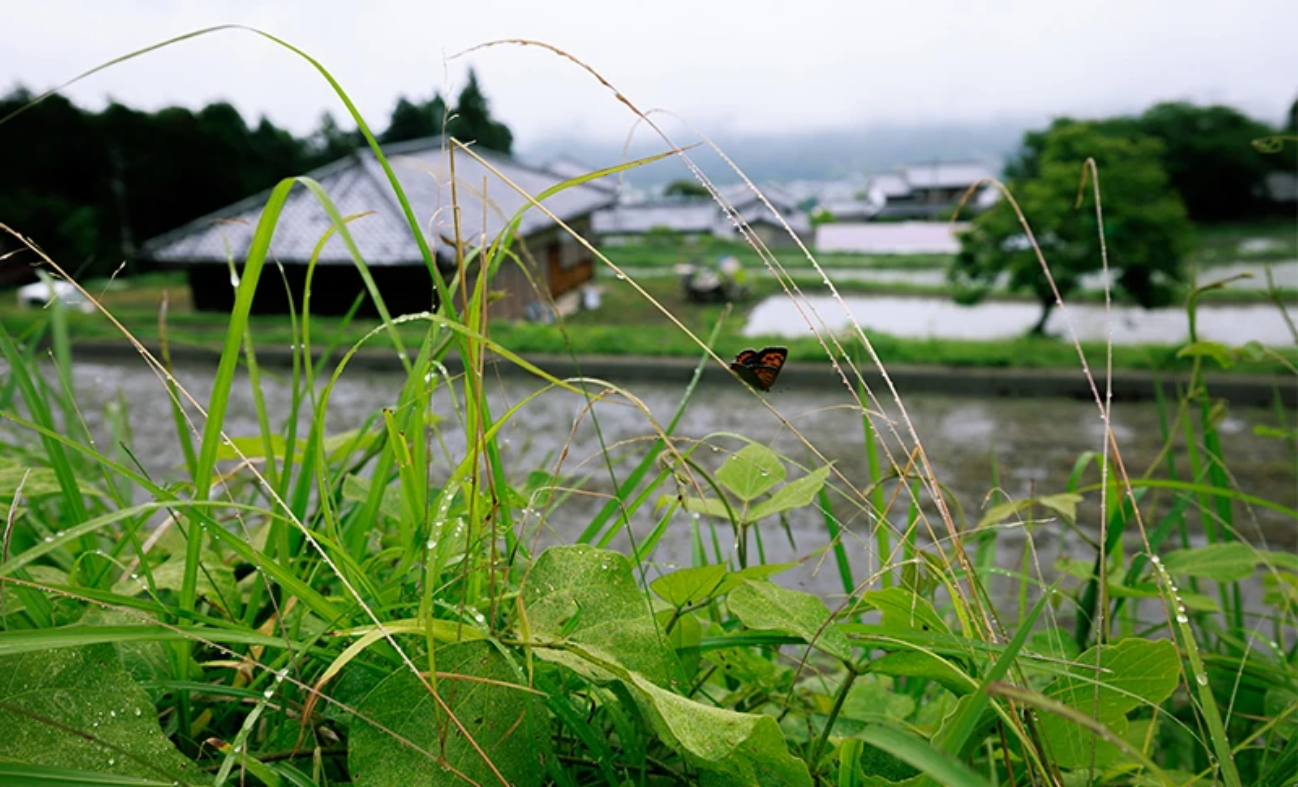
Kindly provide the distance between the green vine leaf at (789,615) and the broad green leaf at (594,615).

9.7 centimetres

Any idea how far the surface at (765,609) is from the surface at (576,594)?

9.4 centimetres

Find the depth of the green vine leaf at (789,615).

54.6 centimetres

